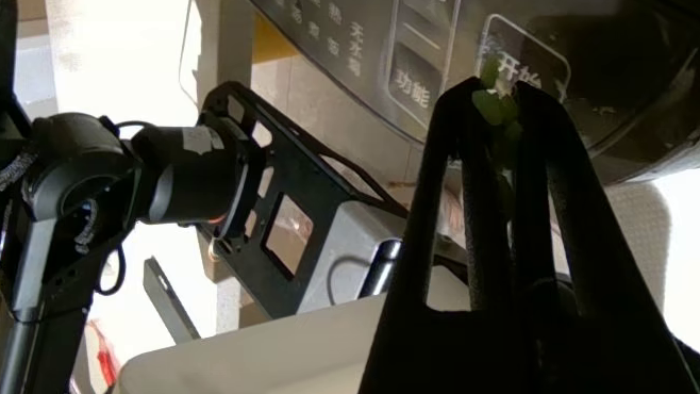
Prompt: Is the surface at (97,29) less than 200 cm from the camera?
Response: yes

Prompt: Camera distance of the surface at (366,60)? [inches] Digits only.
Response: 6.7

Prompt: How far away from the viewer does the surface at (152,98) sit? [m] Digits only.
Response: 0.877

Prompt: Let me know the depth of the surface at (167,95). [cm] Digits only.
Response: 83.4

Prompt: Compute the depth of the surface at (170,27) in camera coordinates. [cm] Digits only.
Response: 76.0

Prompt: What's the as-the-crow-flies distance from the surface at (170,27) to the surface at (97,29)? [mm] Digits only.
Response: 261

